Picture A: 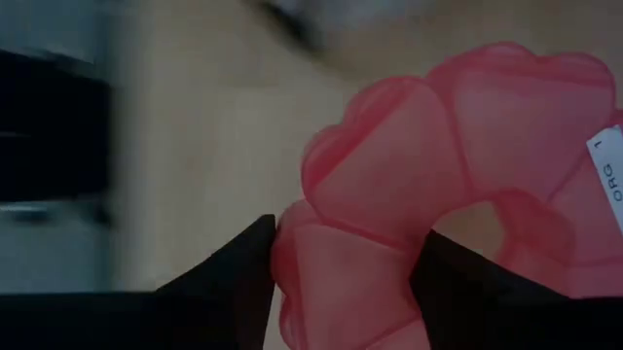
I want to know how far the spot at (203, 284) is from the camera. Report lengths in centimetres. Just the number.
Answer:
6.1
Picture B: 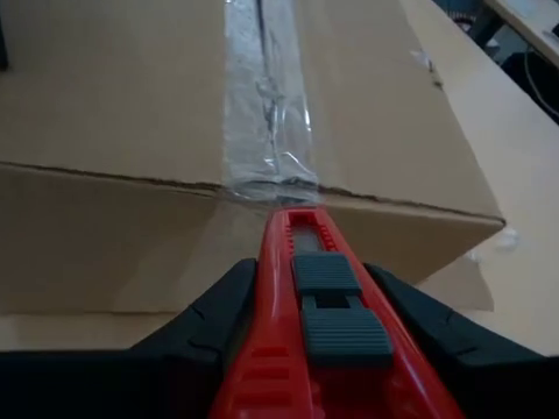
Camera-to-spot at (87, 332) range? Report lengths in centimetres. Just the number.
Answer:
25.1
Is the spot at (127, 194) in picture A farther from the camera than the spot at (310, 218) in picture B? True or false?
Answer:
True.
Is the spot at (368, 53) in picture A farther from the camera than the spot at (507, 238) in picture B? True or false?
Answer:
False.
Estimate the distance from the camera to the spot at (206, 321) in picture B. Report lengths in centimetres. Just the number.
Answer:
6.7
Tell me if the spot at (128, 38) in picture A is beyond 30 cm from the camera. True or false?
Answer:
False.
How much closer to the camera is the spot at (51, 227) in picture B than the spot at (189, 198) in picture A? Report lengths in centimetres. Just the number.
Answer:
5.0
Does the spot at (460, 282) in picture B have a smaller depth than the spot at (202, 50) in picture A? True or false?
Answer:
False.
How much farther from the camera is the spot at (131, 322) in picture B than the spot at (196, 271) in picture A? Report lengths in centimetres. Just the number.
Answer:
19.7
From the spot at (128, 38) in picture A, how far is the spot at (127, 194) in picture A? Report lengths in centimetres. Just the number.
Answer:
11.8
